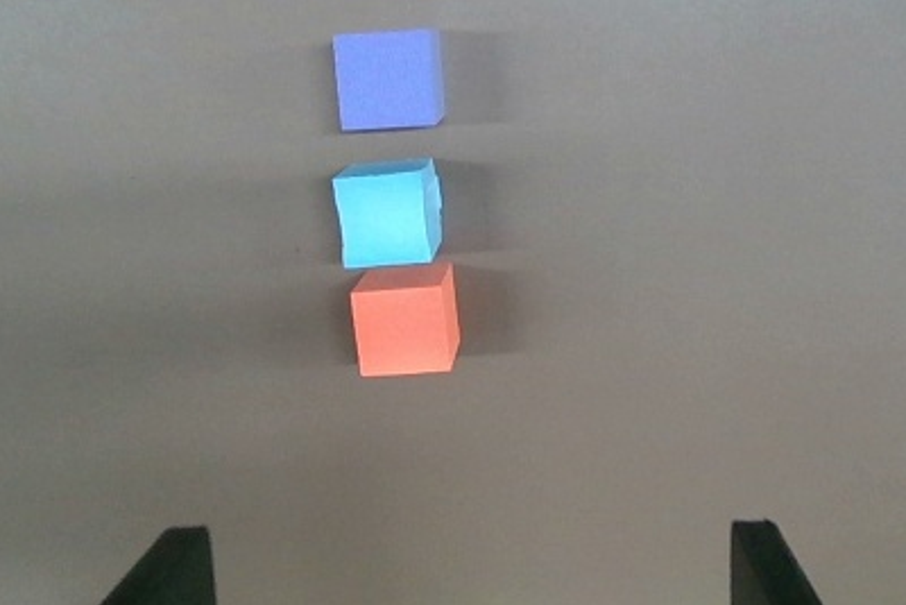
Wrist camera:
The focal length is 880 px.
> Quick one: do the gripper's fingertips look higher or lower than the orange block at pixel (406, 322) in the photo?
lower
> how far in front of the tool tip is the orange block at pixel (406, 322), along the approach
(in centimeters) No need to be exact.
42
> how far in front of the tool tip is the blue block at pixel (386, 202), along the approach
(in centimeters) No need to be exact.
41
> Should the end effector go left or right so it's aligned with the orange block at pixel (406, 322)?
left
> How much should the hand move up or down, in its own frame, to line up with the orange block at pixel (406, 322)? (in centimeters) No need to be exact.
6 down
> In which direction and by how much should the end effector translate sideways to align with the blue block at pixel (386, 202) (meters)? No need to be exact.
0.08 to the left
